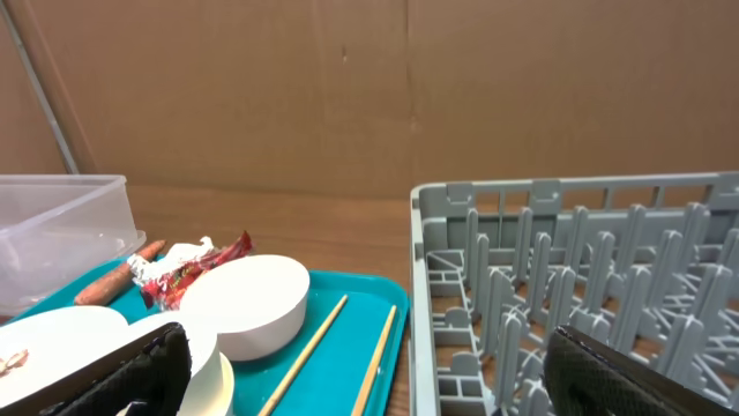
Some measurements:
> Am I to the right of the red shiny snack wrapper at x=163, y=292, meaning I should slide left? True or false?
true
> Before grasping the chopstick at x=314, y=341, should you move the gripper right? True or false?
false
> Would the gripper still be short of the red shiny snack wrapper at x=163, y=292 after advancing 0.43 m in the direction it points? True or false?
false
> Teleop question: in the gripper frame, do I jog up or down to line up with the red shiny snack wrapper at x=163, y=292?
down
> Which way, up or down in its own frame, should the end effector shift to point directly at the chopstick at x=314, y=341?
down
